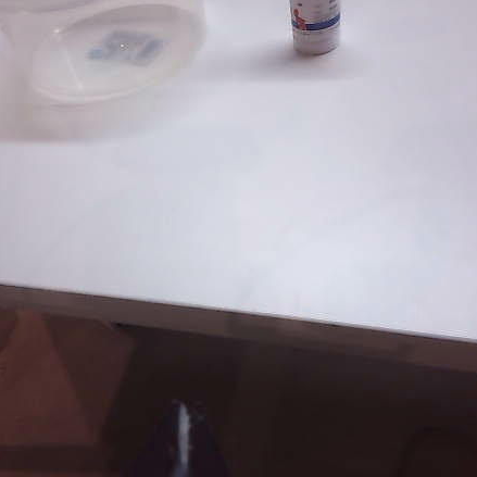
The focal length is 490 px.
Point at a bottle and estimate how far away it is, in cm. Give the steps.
Location: (313, 4)
Edges: (290, 6), (340, 3)
Size in pixels = sqrt((340 - 290)^2 + (6 - 3)^2) = 50 px
True size ≈ 3.2 cm
Distance = focal length * true size / size in pixels = 490 * 3.2 / 50 = 31.4 cm
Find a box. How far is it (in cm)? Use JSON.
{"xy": [99, 25], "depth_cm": 30.9}
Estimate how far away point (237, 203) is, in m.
0.257
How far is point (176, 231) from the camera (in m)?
0.251
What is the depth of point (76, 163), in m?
0.302
